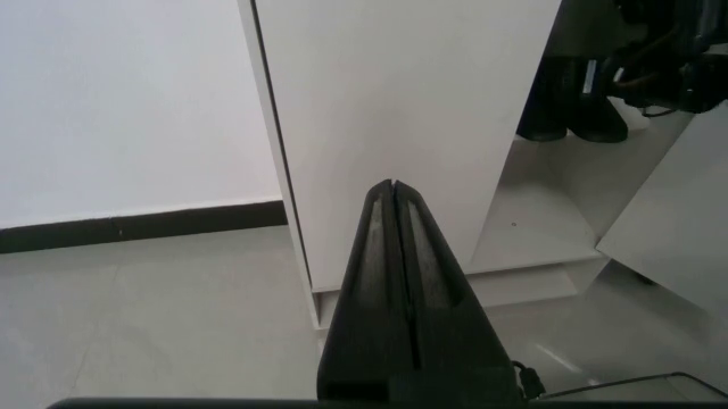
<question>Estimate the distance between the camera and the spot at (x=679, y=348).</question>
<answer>~0.632m</answer>
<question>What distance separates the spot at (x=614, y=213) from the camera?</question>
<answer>~0.557m</answer>
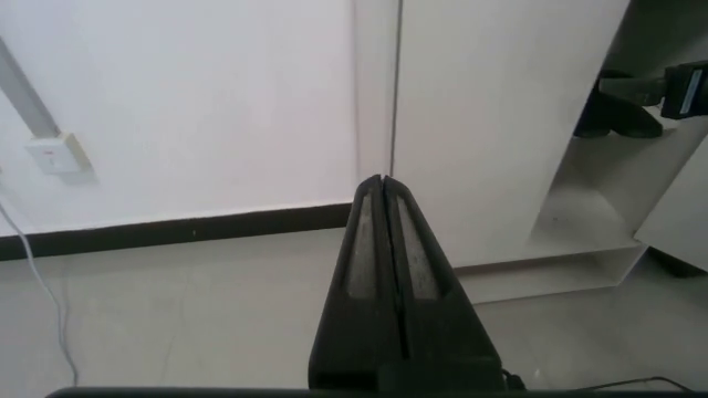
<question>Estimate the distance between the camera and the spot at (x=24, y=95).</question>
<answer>~0.575m</answer>
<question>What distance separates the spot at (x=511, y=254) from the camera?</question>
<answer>~0.626m</answer>
